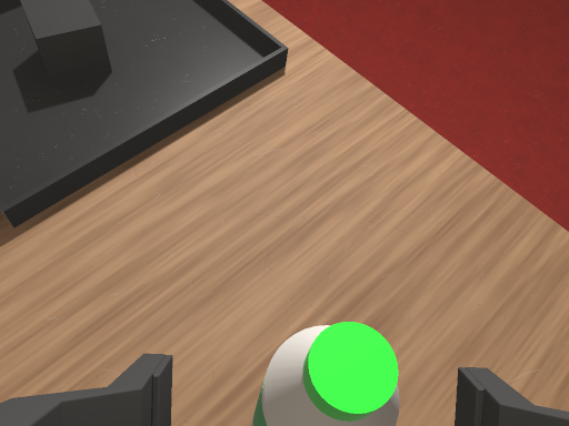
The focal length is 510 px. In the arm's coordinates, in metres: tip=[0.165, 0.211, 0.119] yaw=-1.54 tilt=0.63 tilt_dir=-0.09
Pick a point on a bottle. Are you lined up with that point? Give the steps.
Bottle: at (330, 379)
Going straight down, the gripper lands at: (294, 423)
Offset right in the picture ≈ 0.008 m
Offset up in the picture ≈ 0.009 m
Picture right, in the arm's axes = (cos(yaw), sin(yaw)) = (cos(-1.54), sin(-1.54)) = (0.031, -1.000)
Picture up, in the arm's axes = (-sin(yaw), cos(yaw)) = (1.000, 0.031)
Move = offset right * picture right + offset up * picture up = 0.008 * (0.031, -1.000) + 0.009 * (1.000, 0.031) = (0.009, -0.008) m
New position = tip + move = (0.165, 0.211) + (0.009, -0.008) = (0.174, 0.203) m
Length of the move = sqrt(0.009^2 + (-0.008)^2) = 0.012 m
Lined up (within 0.02 m)? 0.012 < 0.02, so yes
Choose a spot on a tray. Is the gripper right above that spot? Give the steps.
Tray: at (121, 100)
Going straight down, the gripper lands at: (294, 423)
Offset right in the picture ≈ -0.120 m
Offset up in the picture ≈ 0.227 m
Picture right, in the arm's axes = (cos(yaw), sin(yaw)) = (cos(-1.54), sin(-1.54)) = (0.031, -1.000)
Picture up, in the arm's axes = (-sin(yaw), cos(yaw)) = (1.000, 0.031)
Move = offset right * picture right + offset up * picture up = -0.120 * (0.031, -1.000) + 0.227 * (1.000, 0.031) = (0.223, 0.127) m
New position = tip + move = (0.165, 0.211) + (0.223, 0.127) = (0.388, 0.338) m
Length of the move = sqrt(0.223^2 + 0.127^2) = 0.257 m
Lined up (within 0.02 m)? 0.257 >= 0.02, so no
